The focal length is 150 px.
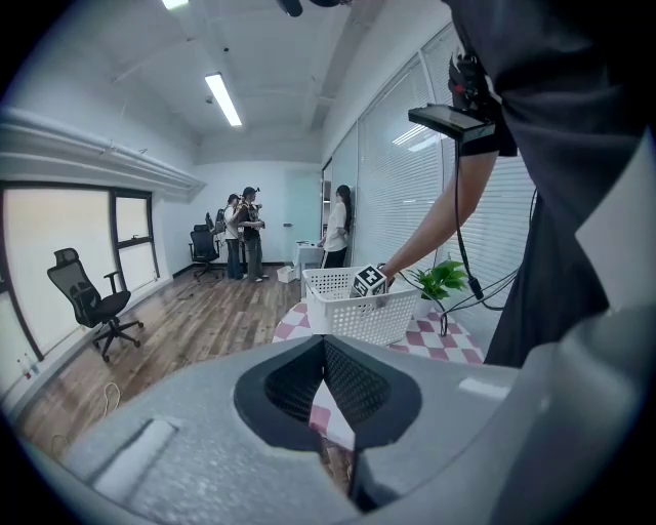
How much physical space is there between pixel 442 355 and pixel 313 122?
4540 millimetres

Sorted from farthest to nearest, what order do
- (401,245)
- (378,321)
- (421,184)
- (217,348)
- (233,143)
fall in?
(233,143)
(217,348)
(401,245)
(421,184)
(378,321)

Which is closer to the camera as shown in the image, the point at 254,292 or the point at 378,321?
the point at 378,321

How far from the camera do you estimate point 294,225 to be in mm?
3698

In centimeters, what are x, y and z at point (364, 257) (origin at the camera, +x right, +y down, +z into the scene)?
(41.4, -2.1, 158.9)

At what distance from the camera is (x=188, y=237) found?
300.3cm

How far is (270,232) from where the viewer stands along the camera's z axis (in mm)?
3621

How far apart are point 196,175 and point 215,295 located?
10.014 feet

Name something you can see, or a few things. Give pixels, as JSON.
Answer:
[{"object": "window", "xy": [86, 228]}, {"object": "long ceiling light", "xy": [222, 99]}]

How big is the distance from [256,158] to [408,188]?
11.956 ft

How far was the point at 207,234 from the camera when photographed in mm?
2838

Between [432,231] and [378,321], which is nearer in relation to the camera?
[432,231]

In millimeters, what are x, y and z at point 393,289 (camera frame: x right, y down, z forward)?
(271, 118, 579)

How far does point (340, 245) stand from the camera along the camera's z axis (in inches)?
74.13

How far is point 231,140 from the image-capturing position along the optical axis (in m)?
2.844

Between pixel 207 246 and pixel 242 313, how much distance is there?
2.050 metres

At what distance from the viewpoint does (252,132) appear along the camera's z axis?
2.912 metres

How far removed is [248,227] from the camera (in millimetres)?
2619
